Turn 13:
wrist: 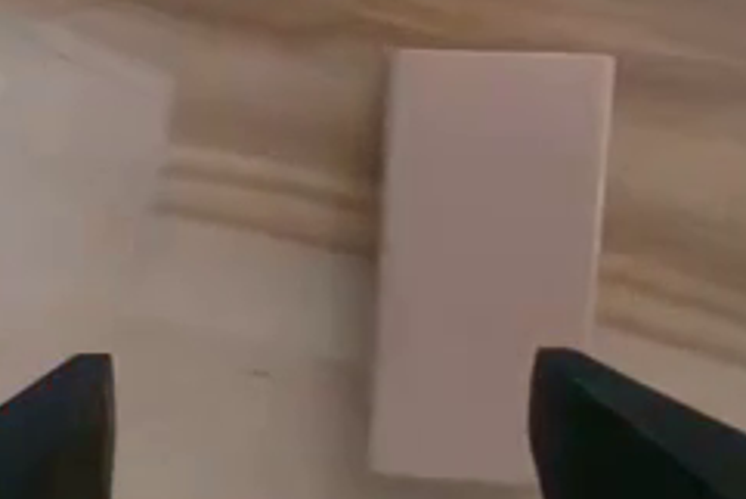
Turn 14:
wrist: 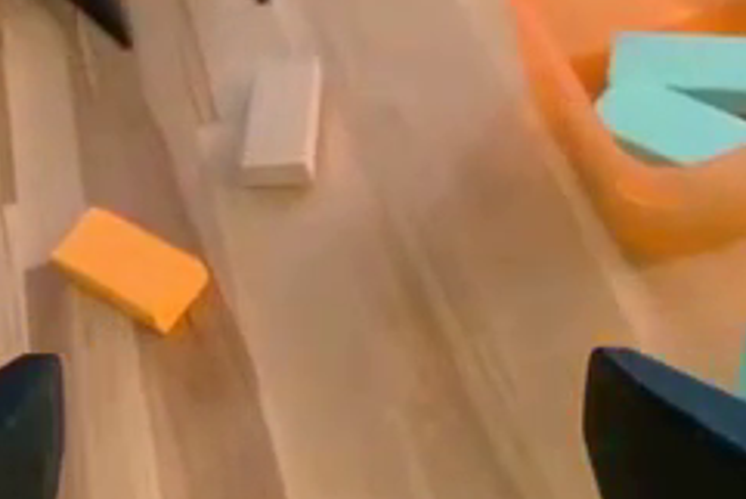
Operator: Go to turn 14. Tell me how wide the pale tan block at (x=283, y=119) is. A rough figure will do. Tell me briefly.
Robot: Width-wise, the pale tan block at (x=283, y=119) comes in at 3 cm.
